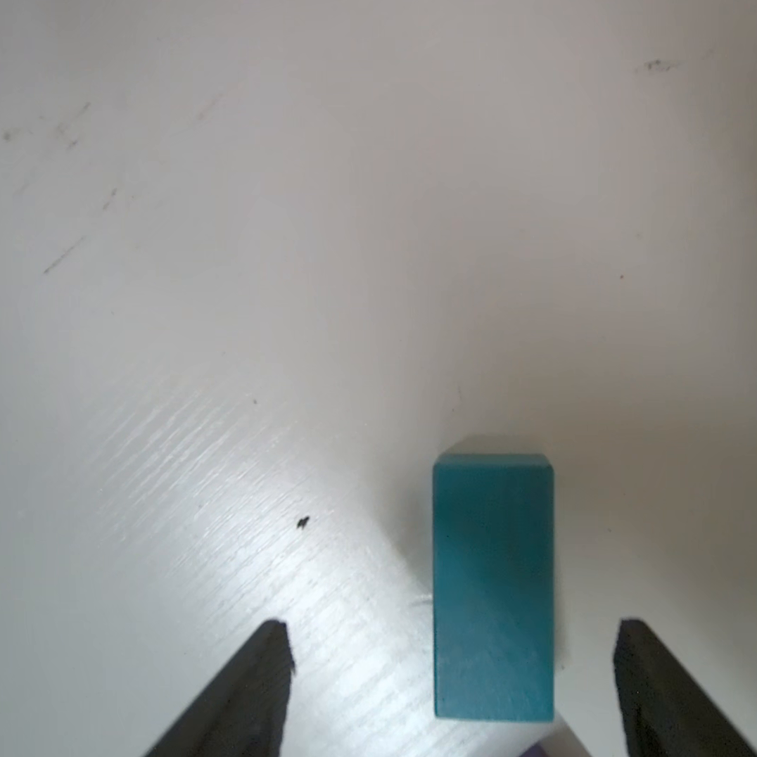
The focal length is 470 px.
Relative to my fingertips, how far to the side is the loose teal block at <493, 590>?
Around 1.1 cm to the right.
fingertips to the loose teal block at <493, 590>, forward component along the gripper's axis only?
1.6 cm or so.
